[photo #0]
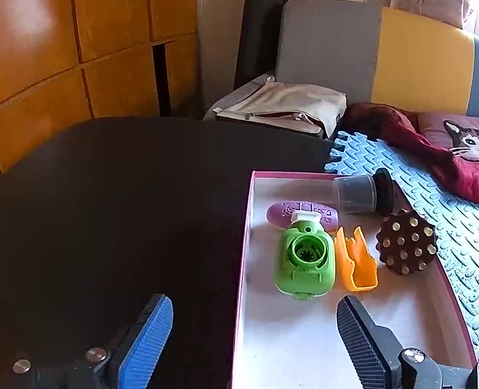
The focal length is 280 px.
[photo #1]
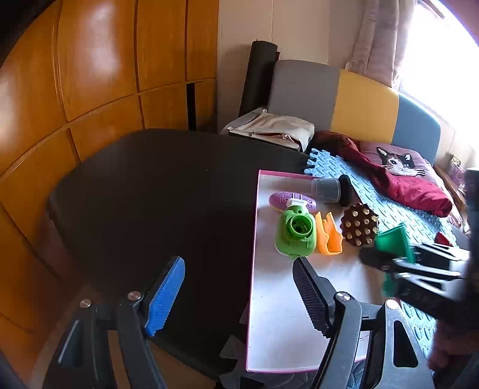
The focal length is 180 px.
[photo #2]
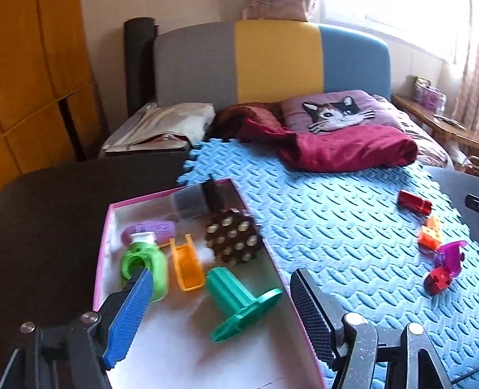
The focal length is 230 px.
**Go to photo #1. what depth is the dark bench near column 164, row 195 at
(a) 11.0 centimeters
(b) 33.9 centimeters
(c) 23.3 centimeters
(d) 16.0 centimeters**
b

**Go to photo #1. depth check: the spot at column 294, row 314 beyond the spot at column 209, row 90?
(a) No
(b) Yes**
a

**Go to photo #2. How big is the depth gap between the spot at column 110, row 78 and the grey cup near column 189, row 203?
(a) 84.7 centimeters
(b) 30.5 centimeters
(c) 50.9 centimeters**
a

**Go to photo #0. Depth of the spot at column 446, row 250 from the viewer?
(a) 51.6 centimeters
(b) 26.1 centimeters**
b

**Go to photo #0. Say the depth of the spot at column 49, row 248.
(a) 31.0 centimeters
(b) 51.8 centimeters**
a

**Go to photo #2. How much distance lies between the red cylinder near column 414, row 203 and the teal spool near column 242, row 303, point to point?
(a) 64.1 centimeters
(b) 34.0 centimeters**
b

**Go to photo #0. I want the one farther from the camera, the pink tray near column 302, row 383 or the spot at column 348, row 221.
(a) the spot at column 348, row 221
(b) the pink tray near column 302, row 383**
a

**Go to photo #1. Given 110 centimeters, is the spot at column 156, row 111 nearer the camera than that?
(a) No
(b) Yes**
b

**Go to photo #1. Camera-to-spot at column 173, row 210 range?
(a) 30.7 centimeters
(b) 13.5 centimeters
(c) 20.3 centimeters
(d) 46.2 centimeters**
a

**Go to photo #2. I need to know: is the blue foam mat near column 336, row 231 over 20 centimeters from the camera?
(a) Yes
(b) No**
a

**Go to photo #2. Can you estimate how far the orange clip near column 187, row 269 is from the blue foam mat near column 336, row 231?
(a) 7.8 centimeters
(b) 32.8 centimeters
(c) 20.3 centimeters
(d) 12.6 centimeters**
c

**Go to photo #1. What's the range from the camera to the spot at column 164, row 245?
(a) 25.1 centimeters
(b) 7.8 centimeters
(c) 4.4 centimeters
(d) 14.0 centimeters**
a

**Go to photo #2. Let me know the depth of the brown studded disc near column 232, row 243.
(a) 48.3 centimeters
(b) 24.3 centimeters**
b

